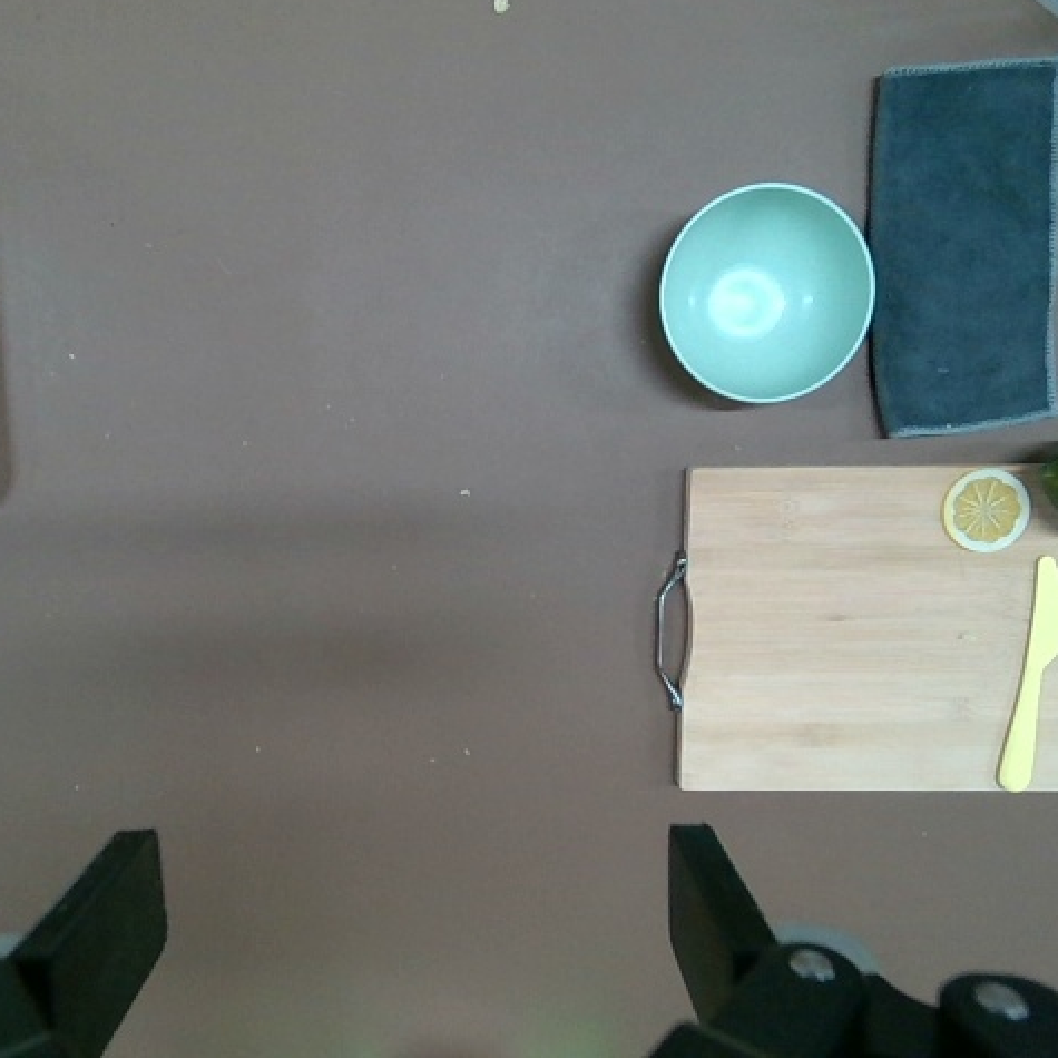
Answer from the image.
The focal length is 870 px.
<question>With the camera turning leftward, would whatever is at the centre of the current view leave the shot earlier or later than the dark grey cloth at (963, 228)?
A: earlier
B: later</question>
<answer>B</answer>
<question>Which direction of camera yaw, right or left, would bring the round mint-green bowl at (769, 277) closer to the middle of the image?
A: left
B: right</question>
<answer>B</answer>
